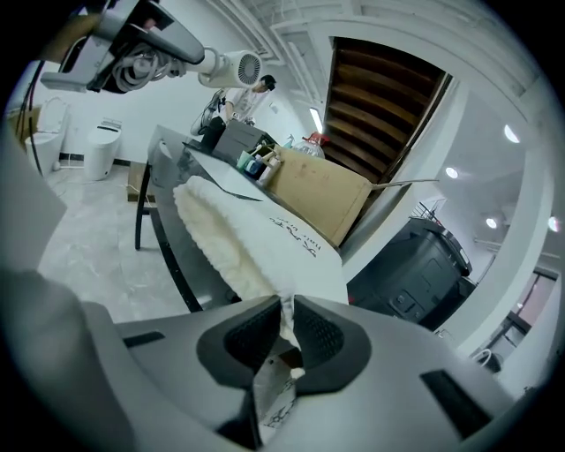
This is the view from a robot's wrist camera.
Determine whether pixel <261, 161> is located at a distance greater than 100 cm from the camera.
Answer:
No.
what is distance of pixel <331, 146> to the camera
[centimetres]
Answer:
216.2 cm.
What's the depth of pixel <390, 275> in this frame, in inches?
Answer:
26.6 in.
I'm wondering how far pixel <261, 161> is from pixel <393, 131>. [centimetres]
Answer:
185.5 cm.
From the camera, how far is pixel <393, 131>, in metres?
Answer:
1.193 m.
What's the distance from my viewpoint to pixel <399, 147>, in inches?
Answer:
51.6 in.
